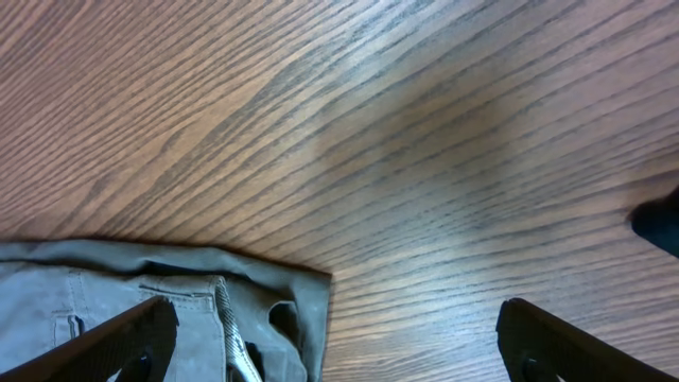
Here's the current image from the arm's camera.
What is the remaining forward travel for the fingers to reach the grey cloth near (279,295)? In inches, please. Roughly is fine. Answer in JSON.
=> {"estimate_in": 4}
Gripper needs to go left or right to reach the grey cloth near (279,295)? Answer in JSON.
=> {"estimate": "left"}
